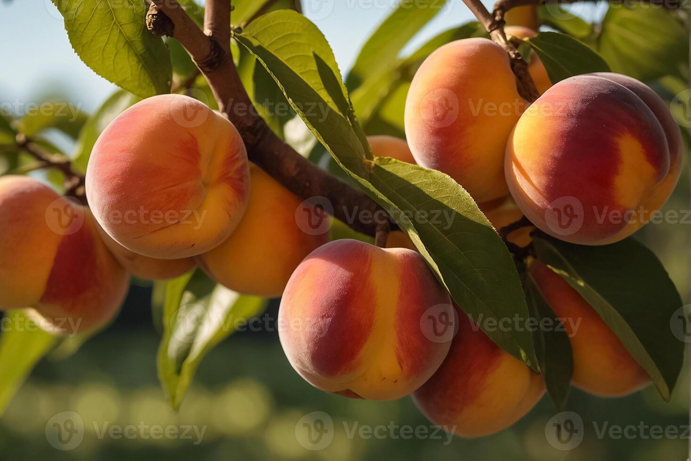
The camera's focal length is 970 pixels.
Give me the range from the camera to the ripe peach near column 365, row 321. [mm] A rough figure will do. The distance between the lens and the ripe peach near column 365, row 321 is 353 millimeters.
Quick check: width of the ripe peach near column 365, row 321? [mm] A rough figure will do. To grasp the ripe peach near column 365, row 321, the gripper must open about 63 millimeters.
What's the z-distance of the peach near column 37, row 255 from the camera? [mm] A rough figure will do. The range from the camera to the peach near column 37, row 255 is 435 millimeters.
